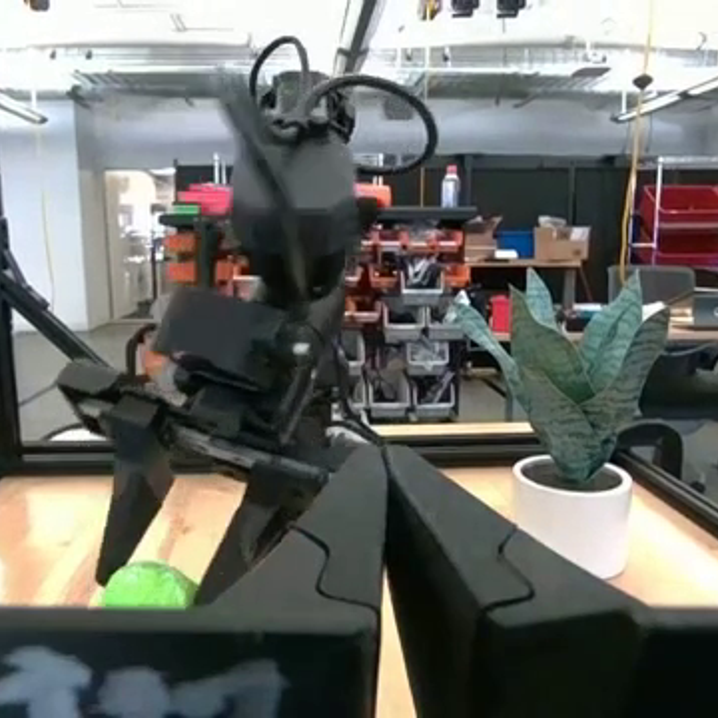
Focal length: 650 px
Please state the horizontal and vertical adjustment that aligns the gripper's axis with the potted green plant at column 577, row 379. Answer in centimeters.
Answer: 18.4 cm right, then 12.6 cm down
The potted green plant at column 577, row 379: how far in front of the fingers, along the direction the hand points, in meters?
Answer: approx. 0.348 m
